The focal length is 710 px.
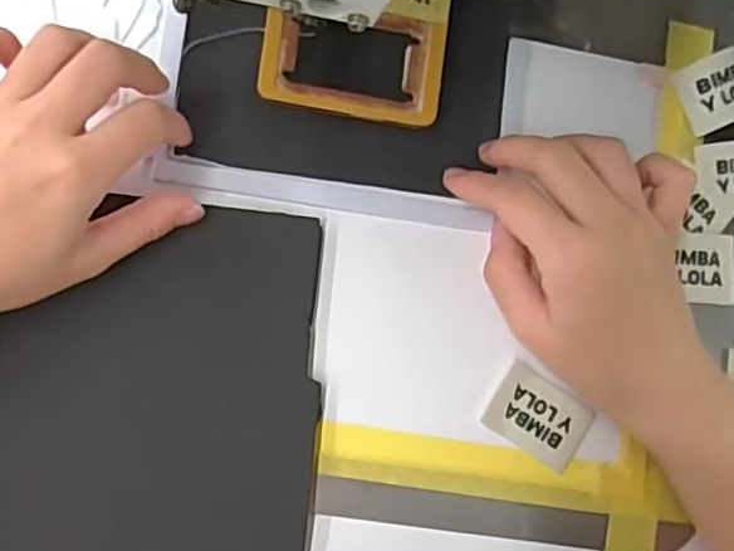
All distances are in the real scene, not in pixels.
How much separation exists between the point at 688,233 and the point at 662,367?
0.295 ft

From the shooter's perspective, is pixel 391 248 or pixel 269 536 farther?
pixel 391 248

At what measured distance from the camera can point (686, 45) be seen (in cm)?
37.8

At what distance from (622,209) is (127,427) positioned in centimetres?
22.9

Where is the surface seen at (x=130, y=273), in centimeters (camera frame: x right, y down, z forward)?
(-10.4, 0.0, 30.5)

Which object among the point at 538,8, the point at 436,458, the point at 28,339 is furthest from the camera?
the point at 538,8

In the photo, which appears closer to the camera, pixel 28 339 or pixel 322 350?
pixel 28 339

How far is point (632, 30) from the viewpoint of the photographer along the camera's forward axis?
1.239 feet

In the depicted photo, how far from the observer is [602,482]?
341mm

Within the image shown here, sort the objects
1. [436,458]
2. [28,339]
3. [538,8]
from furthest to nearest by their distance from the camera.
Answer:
[538,8] → [436,458] → [28,339]

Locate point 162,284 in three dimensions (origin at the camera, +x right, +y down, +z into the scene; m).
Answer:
(-0.091, 0.005, 0.310)

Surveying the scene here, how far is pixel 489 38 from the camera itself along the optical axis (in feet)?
1.181

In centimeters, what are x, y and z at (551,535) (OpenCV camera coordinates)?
(8.7, 12.3, 33.2)

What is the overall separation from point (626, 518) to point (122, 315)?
25.5 centimetres

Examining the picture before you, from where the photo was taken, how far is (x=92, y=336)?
0.300m

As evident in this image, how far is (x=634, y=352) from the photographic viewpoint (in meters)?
0.298

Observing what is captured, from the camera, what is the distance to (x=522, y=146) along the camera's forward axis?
1.048 feet

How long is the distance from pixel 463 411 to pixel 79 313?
17.9 cm

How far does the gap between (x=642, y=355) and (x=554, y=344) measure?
1.37 inches

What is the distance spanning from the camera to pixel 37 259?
26.8 cm

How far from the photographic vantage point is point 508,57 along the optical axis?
1.190ft

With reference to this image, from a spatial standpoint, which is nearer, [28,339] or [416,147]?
[28,339]

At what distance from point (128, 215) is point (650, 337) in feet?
0.731
